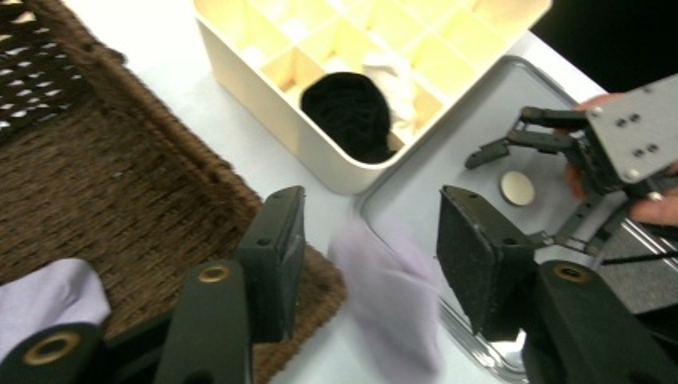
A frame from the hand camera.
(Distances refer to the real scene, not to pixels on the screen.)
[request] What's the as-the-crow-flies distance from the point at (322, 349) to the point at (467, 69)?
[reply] Straight line: 27.5 cm.
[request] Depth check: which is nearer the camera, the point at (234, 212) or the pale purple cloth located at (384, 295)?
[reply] The point at (234, 212), it seems.
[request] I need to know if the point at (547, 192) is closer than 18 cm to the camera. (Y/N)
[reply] N
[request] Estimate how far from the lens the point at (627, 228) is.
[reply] I'd estimate 118.8 cm.
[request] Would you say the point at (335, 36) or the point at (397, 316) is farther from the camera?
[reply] The point at (335, 36) is farther.
